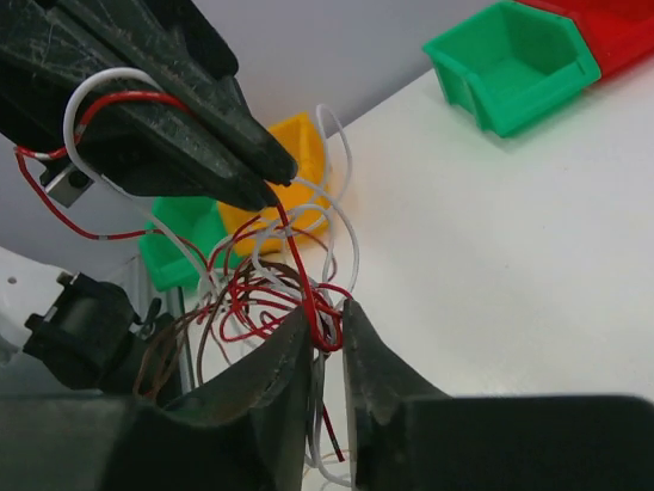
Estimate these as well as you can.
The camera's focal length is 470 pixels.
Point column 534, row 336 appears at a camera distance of 0.35 m.
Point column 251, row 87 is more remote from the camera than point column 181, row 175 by 0.54 m.
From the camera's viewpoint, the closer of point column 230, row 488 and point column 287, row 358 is point column 230, row 488.
